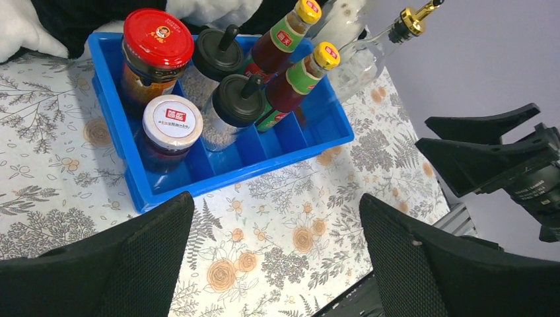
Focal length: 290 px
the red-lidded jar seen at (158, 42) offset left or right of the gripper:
Left by 11.8 centimeters
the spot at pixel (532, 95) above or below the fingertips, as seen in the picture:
Above
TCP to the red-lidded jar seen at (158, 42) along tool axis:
18.2 centimeters
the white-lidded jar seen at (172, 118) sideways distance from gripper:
Left by 11.4 centimeters
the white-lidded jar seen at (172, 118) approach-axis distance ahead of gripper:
14.6 centimeters
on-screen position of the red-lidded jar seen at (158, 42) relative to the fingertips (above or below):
Above
